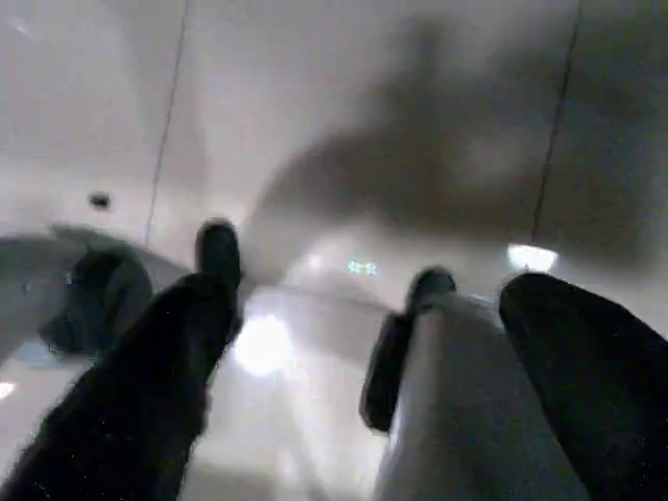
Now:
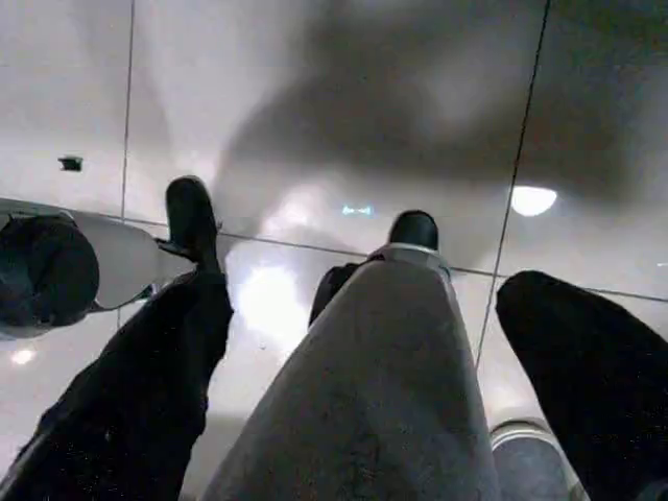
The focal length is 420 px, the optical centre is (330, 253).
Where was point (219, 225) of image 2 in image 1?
[243, 271]
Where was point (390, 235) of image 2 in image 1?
[414, 290]
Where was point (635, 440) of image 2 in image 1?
on the gripper
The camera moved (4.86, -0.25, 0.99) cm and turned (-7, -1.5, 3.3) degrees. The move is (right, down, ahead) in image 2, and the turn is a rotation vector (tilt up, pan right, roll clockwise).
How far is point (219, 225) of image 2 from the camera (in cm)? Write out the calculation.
Match in image 1: (243, 271)
Lens distortion: small
Without the rotation = (243, 271) rotated by (7, 1.5, -3.3) degrees = (254, 224)
Shift in x = 254 − 219 = 35 px
Pixels from centre = 254 − 330 = -76 px
Depth = (focal length × move right − pixels from centre × move ahead) ÷ shift = (420 × 4.86 − (-76) × 0.99) ÷ 35 = (2041.2 − (-75.24)) ÷ 35 = 2116.44 ÷ 35 = 60.5 cm
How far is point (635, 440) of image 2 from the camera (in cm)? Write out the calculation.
Match in image 1: it moves with the camera, so can't triangulate
Estimated depth ≈ 5.9 cm
